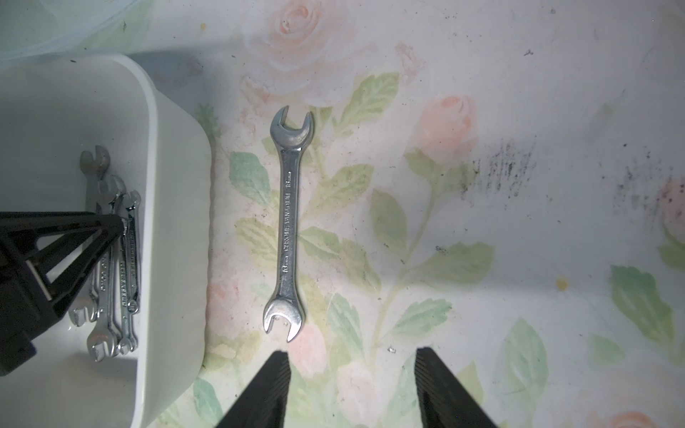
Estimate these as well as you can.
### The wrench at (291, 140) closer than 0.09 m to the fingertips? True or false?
false

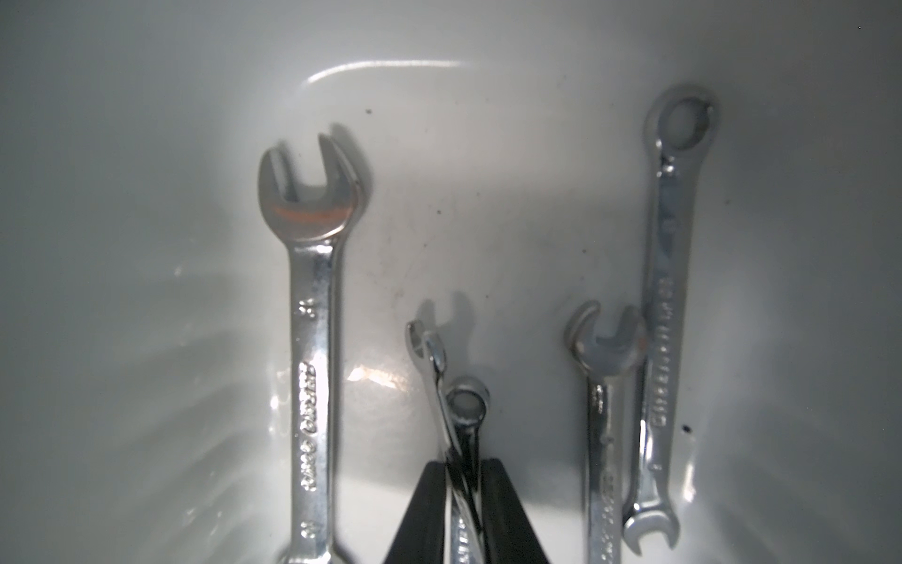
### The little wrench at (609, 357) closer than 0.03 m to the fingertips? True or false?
false

